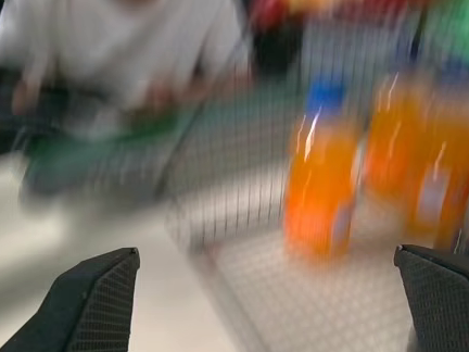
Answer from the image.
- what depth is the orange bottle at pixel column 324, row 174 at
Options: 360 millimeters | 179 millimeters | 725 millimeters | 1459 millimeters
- 360 millimeters
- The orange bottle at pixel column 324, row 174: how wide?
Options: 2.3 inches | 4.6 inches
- 2.3 inches
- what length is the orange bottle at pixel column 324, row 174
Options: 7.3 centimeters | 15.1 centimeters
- 15.1 centimeters
